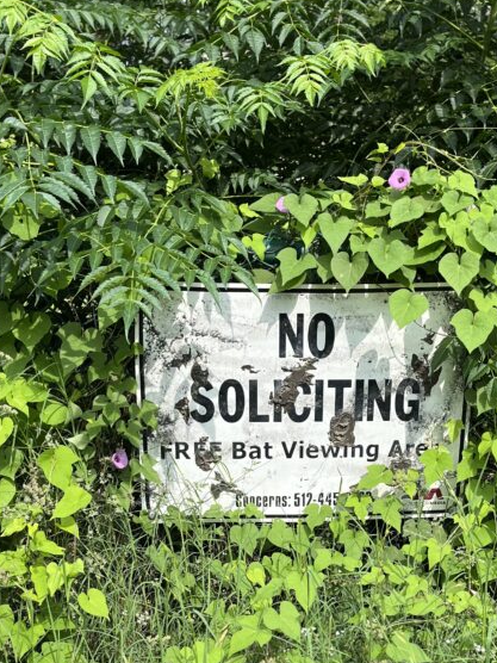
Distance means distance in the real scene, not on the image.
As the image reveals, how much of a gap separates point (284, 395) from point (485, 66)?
126 centimetres

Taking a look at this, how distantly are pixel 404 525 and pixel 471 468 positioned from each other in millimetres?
237

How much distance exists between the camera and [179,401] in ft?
8.13

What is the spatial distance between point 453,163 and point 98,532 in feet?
4.74

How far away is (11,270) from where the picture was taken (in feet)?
7.65

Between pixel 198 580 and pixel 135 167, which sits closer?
pixel 198 580

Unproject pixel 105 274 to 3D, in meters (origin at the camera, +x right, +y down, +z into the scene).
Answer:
(-0.34, -0.13, 2.27)

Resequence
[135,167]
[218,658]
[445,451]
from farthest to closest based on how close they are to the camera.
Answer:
[135,167]
[445,451]
[218,658]

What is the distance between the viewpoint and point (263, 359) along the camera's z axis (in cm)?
248

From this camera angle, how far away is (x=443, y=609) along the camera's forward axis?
2.26m

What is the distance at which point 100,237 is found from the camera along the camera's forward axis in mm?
2275

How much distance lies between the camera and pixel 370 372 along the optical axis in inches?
98.0

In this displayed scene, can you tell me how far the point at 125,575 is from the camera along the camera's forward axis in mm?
2410

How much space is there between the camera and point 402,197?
2424 millimetres

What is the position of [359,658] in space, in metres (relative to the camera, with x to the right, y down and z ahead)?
(0.27, 0.80, 2.20)

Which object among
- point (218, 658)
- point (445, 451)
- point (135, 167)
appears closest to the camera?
point (218, 658)

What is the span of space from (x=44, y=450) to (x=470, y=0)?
1.94m

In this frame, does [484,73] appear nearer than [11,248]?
No

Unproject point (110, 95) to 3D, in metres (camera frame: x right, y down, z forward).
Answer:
(-0.35, -0.59, 2.44)

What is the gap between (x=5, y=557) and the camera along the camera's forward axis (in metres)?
2.24

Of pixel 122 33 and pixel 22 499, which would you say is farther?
pixel 122 33

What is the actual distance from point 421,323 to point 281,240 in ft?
1.43

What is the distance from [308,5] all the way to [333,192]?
0.84m
